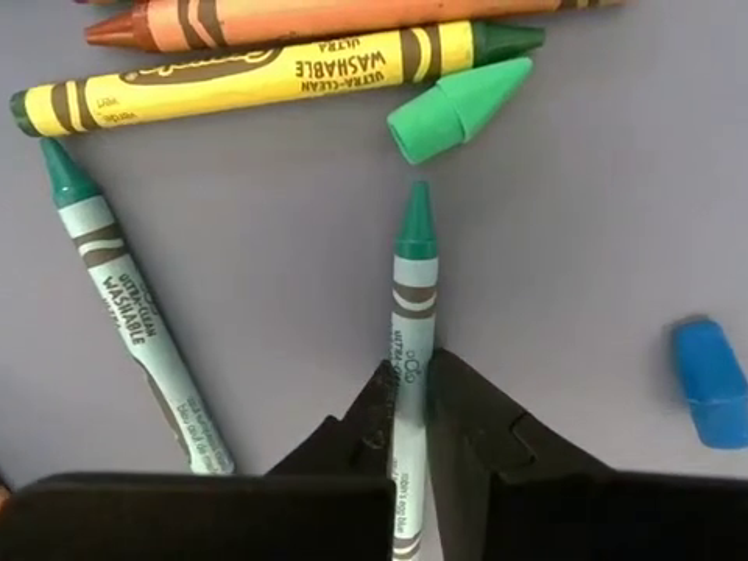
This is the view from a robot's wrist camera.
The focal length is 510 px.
[request] Going from the top of the image toward the bottom, which do you get to later: the green crayon at (84, 212) or the yellow crayon at (384, 59)?
A: the green crayon
B: the yellow crayon
[reply] A
[request] Is the list [the green crayon at (84, 212), the yellow crayon at (384, 59)] already sorted by image x from largest to smallest, with x growing rightward?
A: no
B: yes
[reply] A
[request] Imagine a barrier running down the right edge of the frame. Which would be nearer to it sideways, the green crayon at (84, 212) or the yellow crayon at (384, 59)?
A: the green crayon
B: the yellow crayon
[reply] B
[request] Which of the green crayon at (84, 212) or the yellow crayon at (384, 59) leaves more empty space between itself and the bottom of the image?
A: the yellow crayon
B: the green crayon
[reply] A
